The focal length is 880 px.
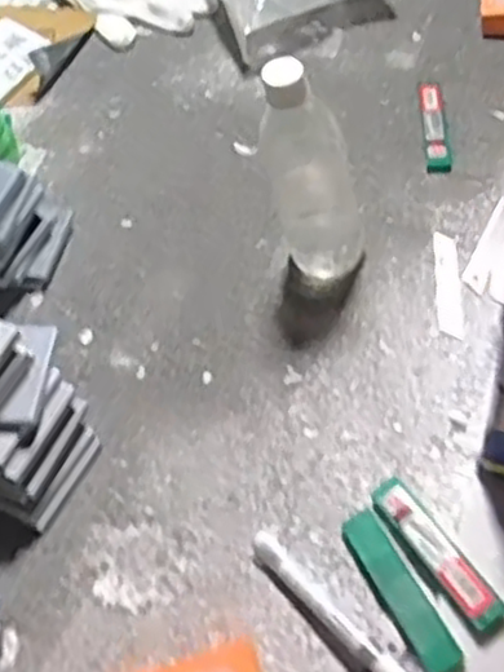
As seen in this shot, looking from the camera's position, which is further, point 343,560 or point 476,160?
point 476,160

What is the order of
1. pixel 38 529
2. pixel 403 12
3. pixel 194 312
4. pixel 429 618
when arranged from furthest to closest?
pixel 403 12 > pixel 194 312 > pixel 38 529 > pixel 429 618

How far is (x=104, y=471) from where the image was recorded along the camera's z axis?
69.3 centimetres

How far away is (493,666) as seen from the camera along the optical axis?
0.56 m

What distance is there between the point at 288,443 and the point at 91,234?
0.29 m

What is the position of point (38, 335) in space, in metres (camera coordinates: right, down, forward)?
(-0.155, -0.003, 0.661)

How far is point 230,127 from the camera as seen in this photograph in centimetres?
86.9

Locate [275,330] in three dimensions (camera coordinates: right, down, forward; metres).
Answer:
(0.021, -0.006, 0.738)

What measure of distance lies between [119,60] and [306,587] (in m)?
0.62

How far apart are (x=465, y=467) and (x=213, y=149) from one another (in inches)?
15.83

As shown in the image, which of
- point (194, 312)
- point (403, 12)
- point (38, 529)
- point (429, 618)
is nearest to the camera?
point (429, 618)

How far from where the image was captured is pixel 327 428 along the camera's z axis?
682mm

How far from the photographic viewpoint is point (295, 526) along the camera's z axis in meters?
0.65

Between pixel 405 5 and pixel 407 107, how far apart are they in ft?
0.61

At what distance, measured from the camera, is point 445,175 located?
2.602 ft

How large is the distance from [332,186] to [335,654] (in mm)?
356

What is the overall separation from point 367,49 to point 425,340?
37.0 cm

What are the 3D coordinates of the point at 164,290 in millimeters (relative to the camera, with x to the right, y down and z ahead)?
(-76, -42, 778)

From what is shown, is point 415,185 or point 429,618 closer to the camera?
point 429,618

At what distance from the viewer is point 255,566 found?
2.081ft

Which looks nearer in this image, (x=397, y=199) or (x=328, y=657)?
(x=328, y=657)

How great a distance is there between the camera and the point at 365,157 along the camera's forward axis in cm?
80.7

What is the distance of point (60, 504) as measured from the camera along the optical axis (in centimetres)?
68.1
